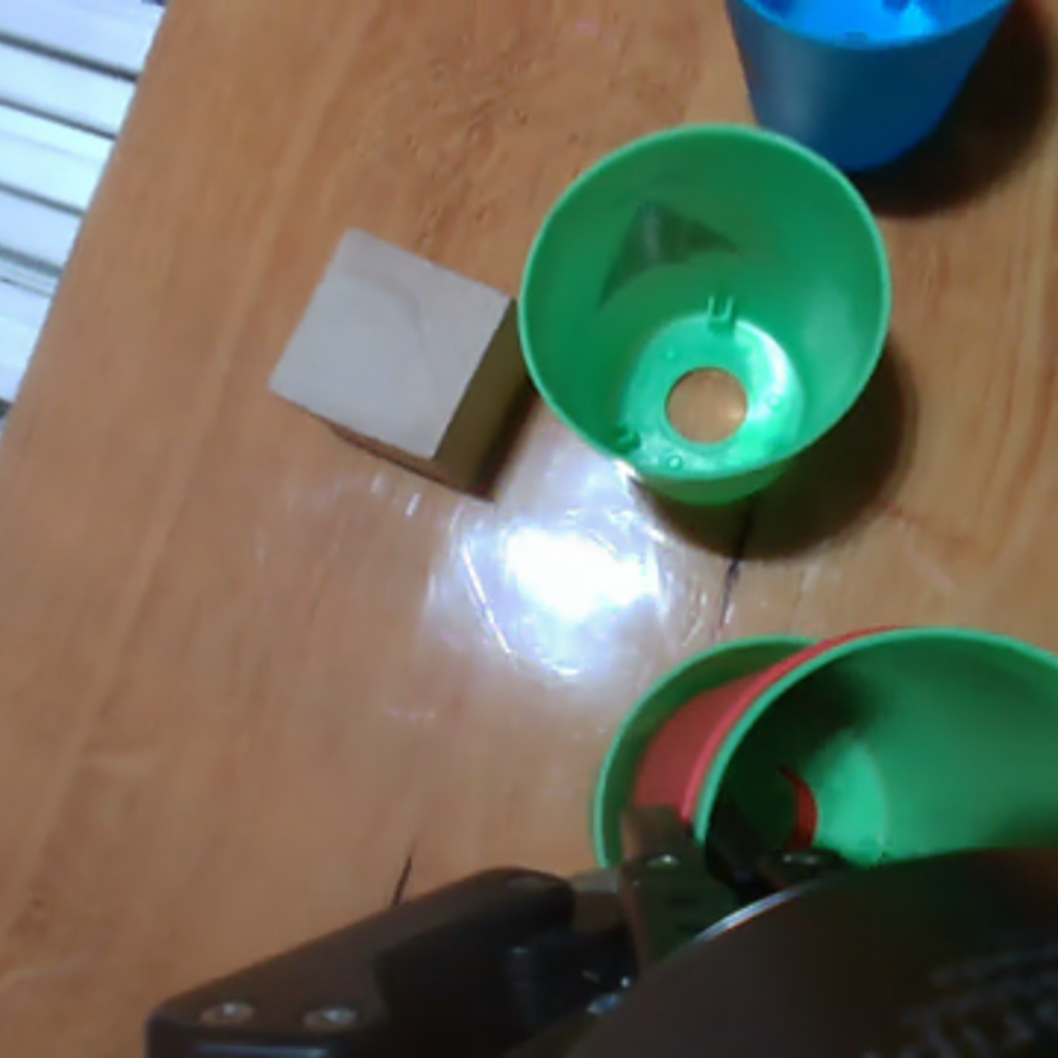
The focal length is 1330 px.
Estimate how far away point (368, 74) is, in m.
0.400
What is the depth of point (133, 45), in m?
0.420
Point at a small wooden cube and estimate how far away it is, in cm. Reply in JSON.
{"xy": [404, 365], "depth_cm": 33.2}
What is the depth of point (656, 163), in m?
0.291
